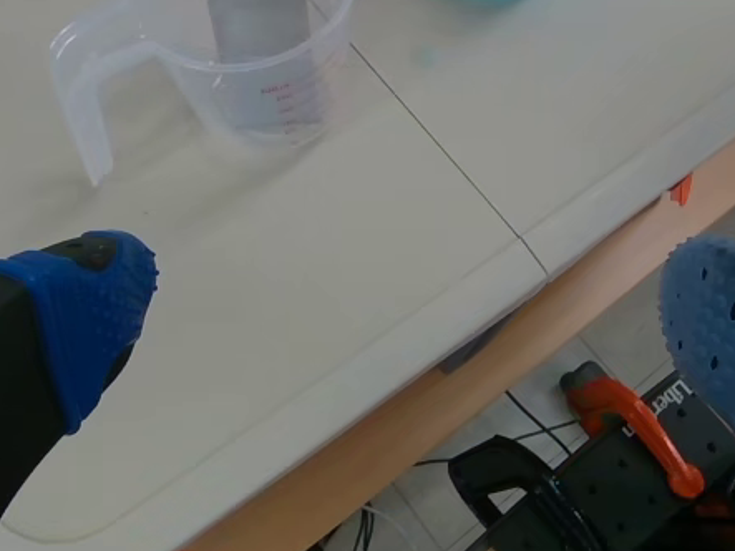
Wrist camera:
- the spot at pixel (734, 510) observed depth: 17.1 inches
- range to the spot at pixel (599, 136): 12.8 inches
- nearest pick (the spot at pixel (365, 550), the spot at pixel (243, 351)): The spot at pixel (243, 351)
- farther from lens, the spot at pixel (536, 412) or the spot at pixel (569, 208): The spot at pixel (536, 412)
